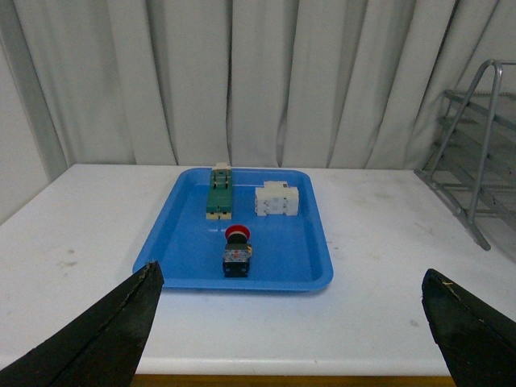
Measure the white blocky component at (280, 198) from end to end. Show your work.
True size ≈ 7.6 cm
Endpoints: (255, 198), (298, 198)
Size in pixels = 298 − 255 = 43 px
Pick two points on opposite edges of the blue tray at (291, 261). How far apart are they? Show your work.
True size ≈ 26.1 cm
Endpoints: (153, 227), (323, 231)
Size in pixels = √((323 − 153)² + (231 − 227)²) = 170 px
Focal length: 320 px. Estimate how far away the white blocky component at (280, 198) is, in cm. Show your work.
Depth = focal length × true size / size in pixels = 320 × 7.6 / 43 = 56.6 cm
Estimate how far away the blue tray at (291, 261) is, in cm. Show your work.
Depth = focal length × true size / size in pixels = 320 × 26.1 / 170 = 49.1 cm
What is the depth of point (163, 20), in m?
0.58
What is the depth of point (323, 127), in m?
0.70
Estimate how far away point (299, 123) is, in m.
0.69
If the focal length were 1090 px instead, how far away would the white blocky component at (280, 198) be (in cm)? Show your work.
Depth = focal length × true size / size in pixels = 1090 × 7.6 / 43 = 192.7 cm
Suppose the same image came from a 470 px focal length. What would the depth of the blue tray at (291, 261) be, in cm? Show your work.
Depth = focal length × true size / size in pixels = 470 × 26.1 / 170 = 72.2 cm
